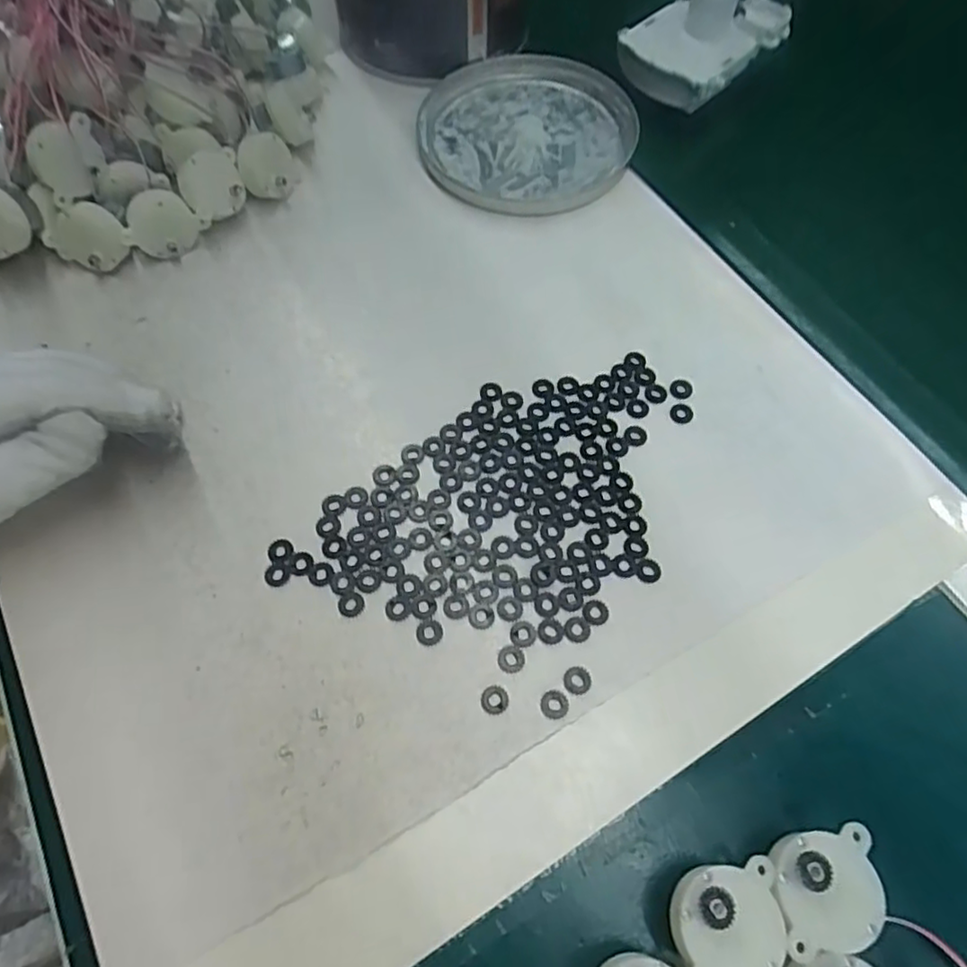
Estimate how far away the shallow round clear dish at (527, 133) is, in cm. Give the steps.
Edges: (416, 133), (639, 133)
True size ~ 13.9 cm
Apparent size = 639 - 416 = 223 px
Focal length ~ 640 px
Depth = focal length * true size / apparent size = 640 * 13.9 / 223 = 39.9 cm
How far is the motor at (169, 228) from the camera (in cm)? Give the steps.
Edges: (126, 223), (201, 223)
True size ~ 4.0 cm
Apparent size = 201 - 126 = 75 px
Depth = focal length * true size / apparent size = 640 * 4.0 / 75 = 34.1 cm
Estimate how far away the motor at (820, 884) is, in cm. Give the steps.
Edges: (817, 830), (842, 955)
True size ~ 4.2 cm
Apparent size = sqrt((842 - 817)**2 + (955 - 830)**2) = 127 px
Depth = focal length * true size / apparent size = 640 * 4.2 / 127 = 21.2 cm
